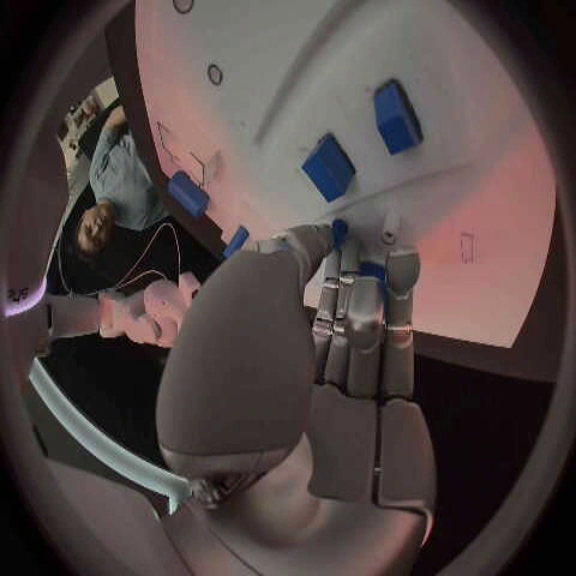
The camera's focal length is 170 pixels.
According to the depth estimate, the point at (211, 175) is 15.4 cm from the camera.
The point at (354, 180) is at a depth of 7.9 cm.
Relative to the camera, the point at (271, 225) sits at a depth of 18.0 cm.
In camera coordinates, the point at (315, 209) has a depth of 12.5 cm.
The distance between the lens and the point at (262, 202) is 15.7 cm.
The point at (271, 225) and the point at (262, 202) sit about 2.8 cm from each other.
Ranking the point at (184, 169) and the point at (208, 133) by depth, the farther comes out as the point at (184, 169).
